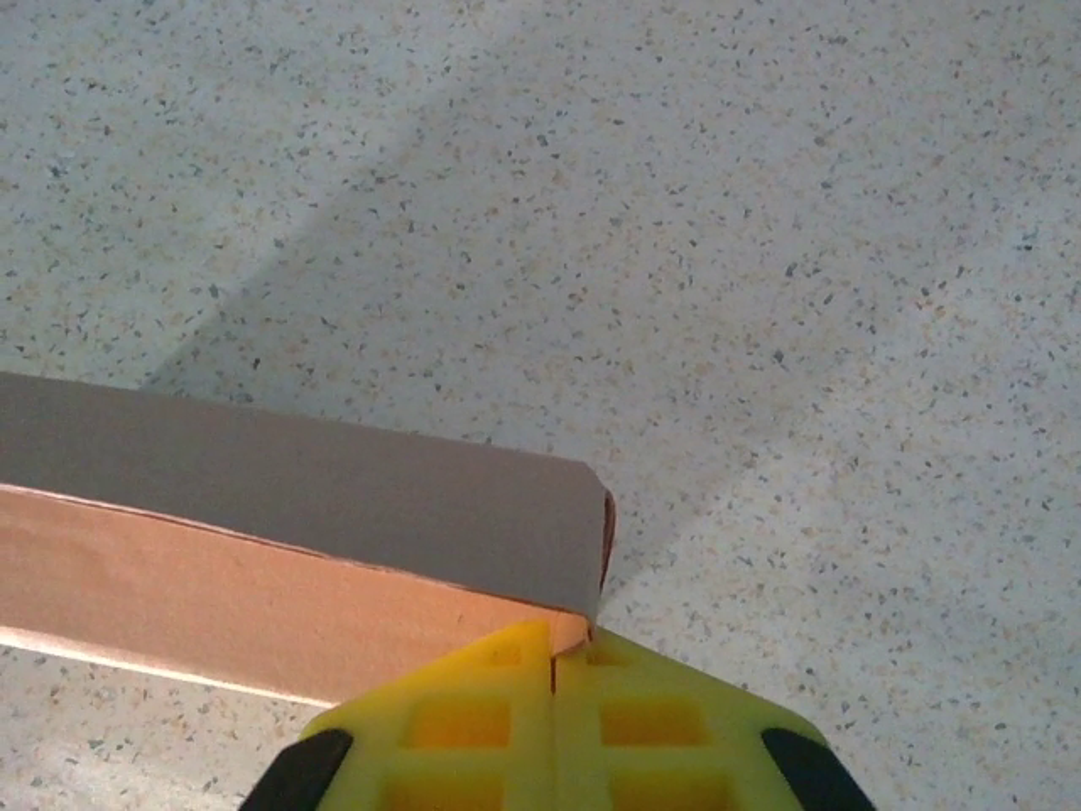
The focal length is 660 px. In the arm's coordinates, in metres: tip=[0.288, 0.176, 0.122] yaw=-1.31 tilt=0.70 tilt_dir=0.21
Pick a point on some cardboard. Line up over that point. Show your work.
Cardboard: pixel (254, 549)
Going straight down, the gripper lands at: (535, 611)
Offset right in the picture ≈ -0.042 m
Offset up in the picture ≈ 0.014 m
Picture right, in the arm's axes = (cos(yaw), sin(yaw)) = (cos(-1.31), sin(-1.31)) = (0.258, -0.966)
Picture up, in the arm's axes = (-sin(yaw), cos(yaw)) = (0.966, 0.258)
Move = offset right * picture right + offset up * picture up = -0.042 * (0.258, -0.966) + 0.014 * (0.966, 0.258) = (0.003, 0.044) m
Goal = tip + move = (0.288, 0.176) + (0.003, 0.044) = (0.291, 0.220) m
Distance to move = sqrt(0.003^2 + 0.044^2) = 0.044 m
Lined up to begin with (within 0.02 m)? 0.044 >= 0.02, so no
